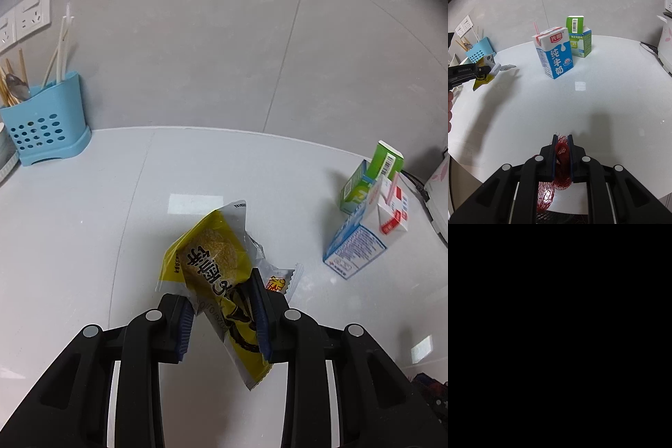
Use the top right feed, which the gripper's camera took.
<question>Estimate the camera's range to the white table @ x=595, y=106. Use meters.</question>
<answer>0.187 m</answer>
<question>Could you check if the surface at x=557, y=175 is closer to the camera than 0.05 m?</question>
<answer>No</answer>
